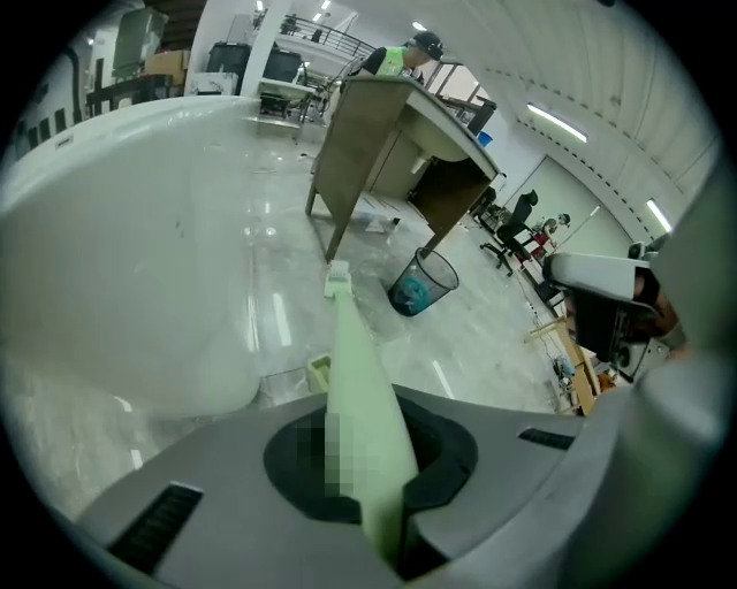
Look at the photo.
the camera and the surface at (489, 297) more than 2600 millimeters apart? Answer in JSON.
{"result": false}
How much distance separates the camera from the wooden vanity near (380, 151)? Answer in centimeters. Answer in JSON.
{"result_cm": 43.3}
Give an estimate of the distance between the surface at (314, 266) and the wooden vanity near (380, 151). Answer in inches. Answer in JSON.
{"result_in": 20.8}
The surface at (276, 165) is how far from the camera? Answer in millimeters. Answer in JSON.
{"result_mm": 1222}
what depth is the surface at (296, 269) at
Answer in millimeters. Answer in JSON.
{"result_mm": 710}
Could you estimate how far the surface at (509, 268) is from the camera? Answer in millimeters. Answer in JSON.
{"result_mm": 2283}
